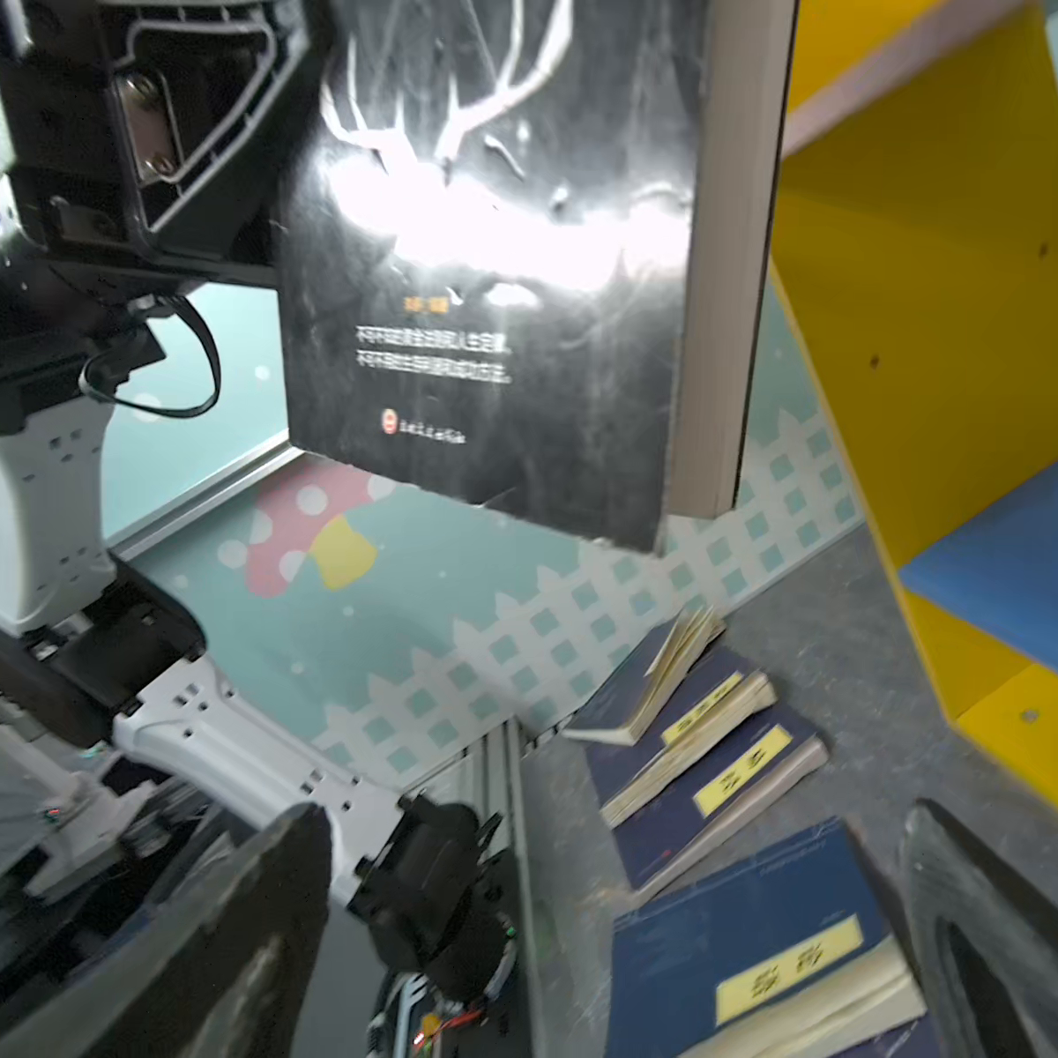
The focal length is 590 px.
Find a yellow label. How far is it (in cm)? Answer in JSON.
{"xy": [755, 986], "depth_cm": 34.6}
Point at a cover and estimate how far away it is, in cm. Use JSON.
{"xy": [484, 236], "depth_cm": 13.1}
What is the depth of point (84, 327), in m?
0.250
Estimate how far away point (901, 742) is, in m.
0.462
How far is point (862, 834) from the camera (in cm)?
42.0
